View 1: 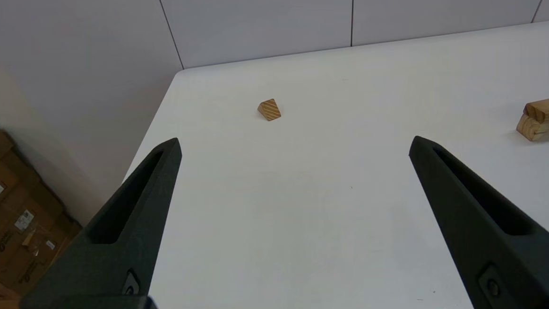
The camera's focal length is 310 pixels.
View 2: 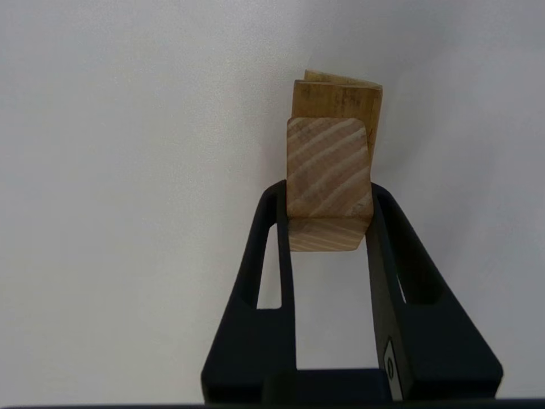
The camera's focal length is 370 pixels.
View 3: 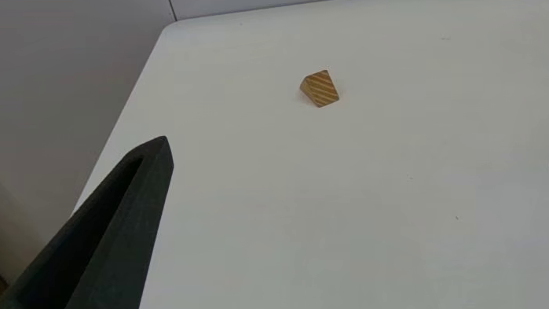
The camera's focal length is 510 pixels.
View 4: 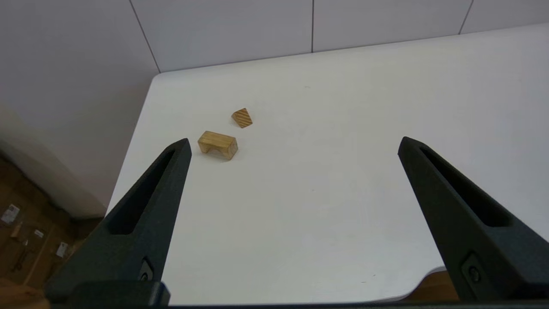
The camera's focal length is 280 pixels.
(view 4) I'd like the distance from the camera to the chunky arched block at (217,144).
46.6 cm
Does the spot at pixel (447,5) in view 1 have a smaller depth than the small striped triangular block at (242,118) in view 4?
No
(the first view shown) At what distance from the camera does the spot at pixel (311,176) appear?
40.7 cm
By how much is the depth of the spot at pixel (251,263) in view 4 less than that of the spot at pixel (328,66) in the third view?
21.3 cm
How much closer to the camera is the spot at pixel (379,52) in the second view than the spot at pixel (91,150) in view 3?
74.8 cm
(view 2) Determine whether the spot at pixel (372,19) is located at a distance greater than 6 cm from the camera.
Yes
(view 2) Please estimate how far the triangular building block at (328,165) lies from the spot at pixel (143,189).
10.9 cm
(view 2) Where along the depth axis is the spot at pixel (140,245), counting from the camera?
19.5 cm
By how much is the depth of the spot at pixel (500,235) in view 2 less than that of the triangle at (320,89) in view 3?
33.8 cm
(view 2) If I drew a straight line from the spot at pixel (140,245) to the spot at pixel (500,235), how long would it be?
18.5 cm
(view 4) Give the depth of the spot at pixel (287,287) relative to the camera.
33.4 cm
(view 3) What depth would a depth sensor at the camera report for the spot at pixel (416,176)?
41.1 cm
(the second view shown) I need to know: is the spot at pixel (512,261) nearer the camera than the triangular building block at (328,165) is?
No
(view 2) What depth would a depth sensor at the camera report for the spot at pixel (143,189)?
18.3 cm
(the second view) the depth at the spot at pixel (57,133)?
17.6 cm
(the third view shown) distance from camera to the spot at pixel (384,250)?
35.9 cm
